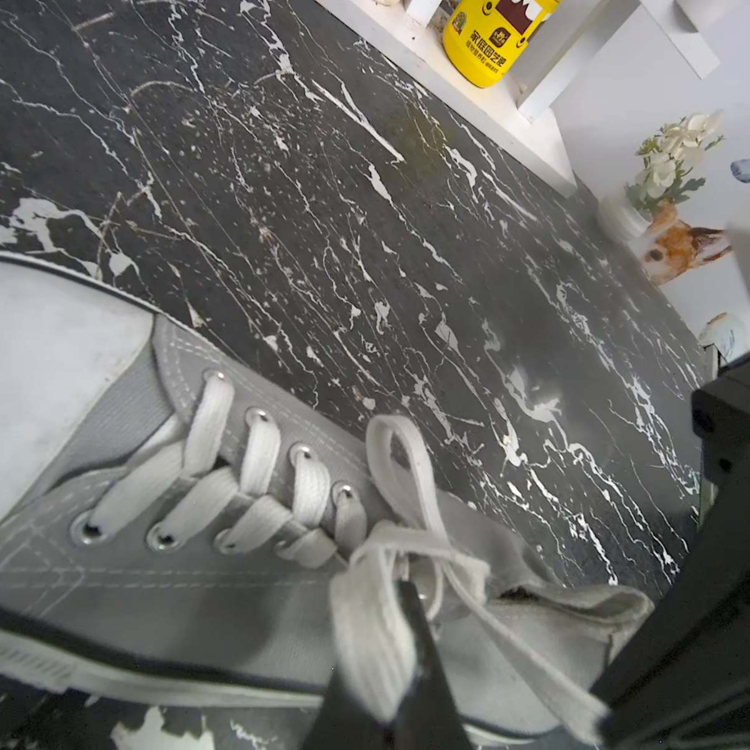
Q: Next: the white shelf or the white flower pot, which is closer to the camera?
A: Between the white shelf and the white flower pot, the one that comes first in depth is the white shelf.
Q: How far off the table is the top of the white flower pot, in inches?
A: The top of the white flower pot is 1.5 inches above the table.
